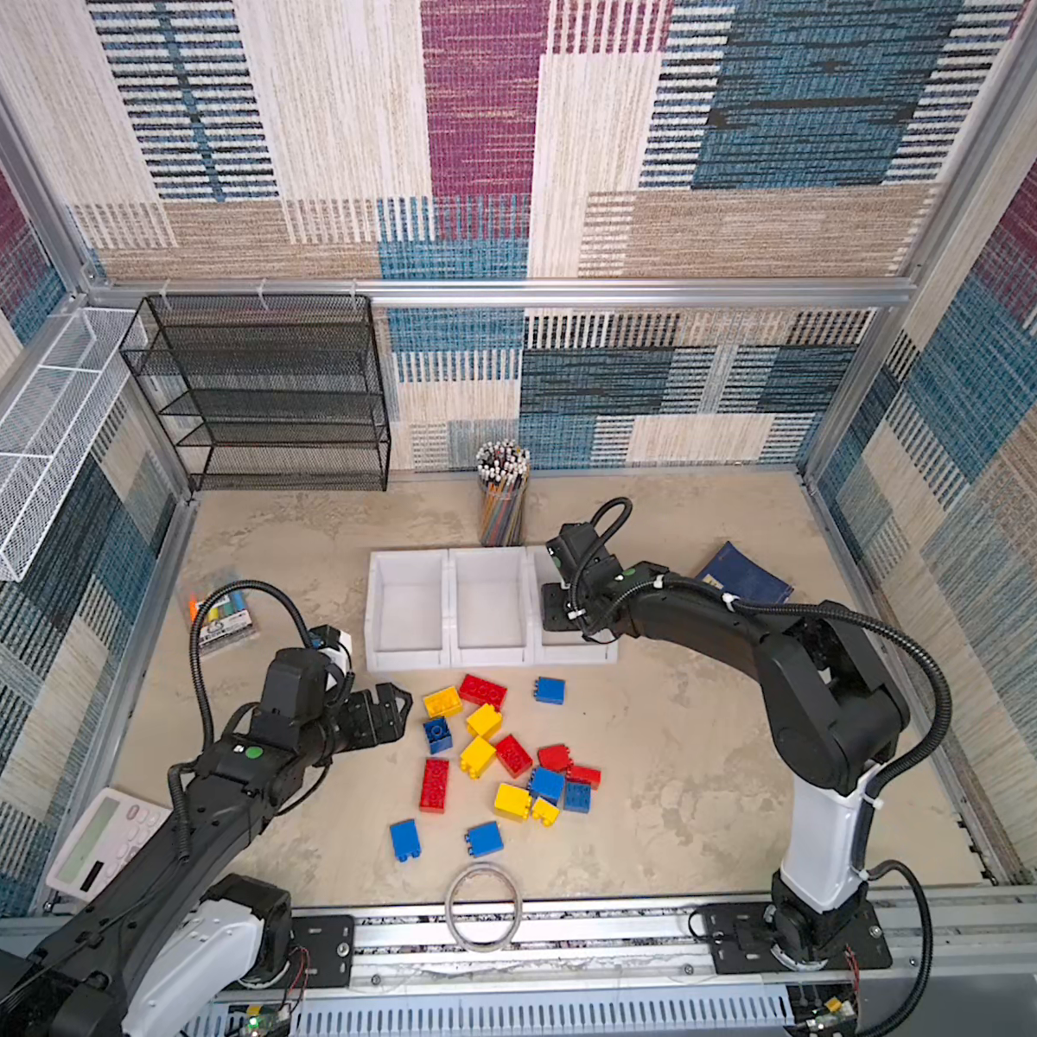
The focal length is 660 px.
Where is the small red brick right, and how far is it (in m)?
(591, 778), 0.853 m
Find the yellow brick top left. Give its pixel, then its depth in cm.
(446, 704), 93.2 cm
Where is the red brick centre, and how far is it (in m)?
(509, 753), 0.884 m
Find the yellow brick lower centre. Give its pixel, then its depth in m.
(480, 753), 0.871 m
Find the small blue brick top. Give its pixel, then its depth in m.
(546, 690), 0.945 m
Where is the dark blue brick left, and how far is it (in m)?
(438, 732), 0.875 m
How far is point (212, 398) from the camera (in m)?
1.126
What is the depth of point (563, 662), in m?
0.945
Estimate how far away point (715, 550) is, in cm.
109.7
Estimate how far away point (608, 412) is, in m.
1.178
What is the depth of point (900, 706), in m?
0.532
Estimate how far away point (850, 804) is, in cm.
55.6
